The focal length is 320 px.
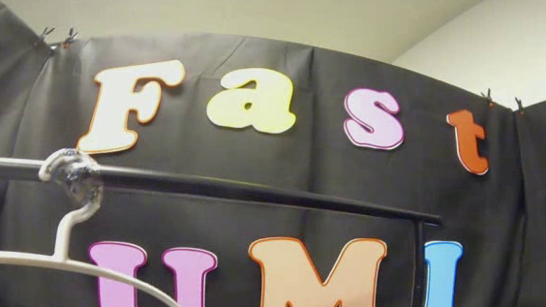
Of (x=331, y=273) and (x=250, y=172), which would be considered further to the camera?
(x=250, y=172)

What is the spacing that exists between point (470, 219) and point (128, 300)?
93.4cm

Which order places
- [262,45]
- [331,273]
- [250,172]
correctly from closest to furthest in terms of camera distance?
[331,273] → [250,172] → [262,45]

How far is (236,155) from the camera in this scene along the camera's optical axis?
2.335 feet

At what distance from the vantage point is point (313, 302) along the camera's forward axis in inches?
22.21

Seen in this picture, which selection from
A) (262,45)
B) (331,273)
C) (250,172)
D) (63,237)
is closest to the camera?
(63,237)

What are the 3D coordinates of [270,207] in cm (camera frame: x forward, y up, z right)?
(65.7, -13.2, -0.5)

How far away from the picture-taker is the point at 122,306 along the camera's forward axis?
0.543m

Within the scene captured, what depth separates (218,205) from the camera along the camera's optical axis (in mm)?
650

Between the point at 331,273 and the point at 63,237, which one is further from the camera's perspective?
the point at 331,273

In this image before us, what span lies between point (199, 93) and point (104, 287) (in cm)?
58.2

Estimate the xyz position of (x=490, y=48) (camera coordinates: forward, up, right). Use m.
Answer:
(1.192, 0.683, 1.031)

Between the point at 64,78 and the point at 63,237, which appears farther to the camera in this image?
the point at 64,78

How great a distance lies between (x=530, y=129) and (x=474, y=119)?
0.762ft

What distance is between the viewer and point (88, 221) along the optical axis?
610mm

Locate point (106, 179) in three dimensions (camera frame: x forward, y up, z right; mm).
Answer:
(194, -14, -116)

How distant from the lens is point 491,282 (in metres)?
0.620

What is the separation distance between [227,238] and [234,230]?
2.7cm

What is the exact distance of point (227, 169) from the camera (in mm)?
692

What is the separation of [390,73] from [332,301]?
2.588 feet

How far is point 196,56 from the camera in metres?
0.856

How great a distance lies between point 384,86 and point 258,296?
0.751 meters

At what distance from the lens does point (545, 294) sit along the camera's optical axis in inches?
20.20
